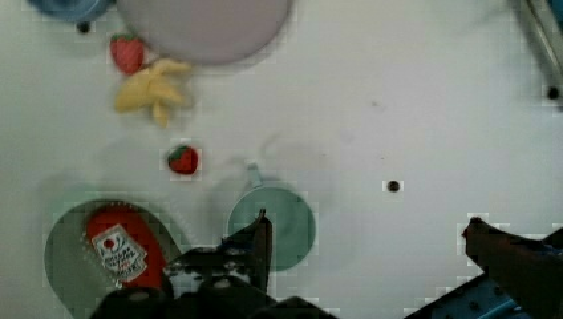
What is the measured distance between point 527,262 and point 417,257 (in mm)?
452

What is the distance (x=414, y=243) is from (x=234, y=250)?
48.0 cm

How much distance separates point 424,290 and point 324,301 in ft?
0.446

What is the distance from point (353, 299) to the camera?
56.3cm

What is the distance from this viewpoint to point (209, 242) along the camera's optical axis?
543mm

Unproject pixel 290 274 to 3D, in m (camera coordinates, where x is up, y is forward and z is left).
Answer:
(-0.164, 0.562, -0.003)

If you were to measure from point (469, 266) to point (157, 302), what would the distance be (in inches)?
21.57

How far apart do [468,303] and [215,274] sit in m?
0.552

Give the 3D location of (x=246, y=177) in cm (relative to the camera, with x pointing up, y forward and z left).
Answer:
(-3.0, 54.8, 5.5)

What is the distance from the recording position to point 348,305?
56.3 centimetres

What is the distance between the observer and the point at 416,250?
558mm

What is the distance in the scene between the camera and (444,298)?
56.2 centimetres

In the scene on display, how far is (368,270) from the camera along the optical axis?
0.562 m

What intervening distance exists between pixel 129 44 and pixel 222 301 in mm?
463

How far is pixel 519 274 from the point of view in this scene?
0.134m

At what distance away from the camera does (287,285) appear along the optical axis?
56.4 centimetres

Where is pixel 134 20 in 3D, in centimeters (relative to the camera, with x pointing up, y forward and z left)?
(16.6, 50.6, 18.8)

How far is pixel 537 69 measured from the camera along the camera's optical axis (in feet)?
1.791
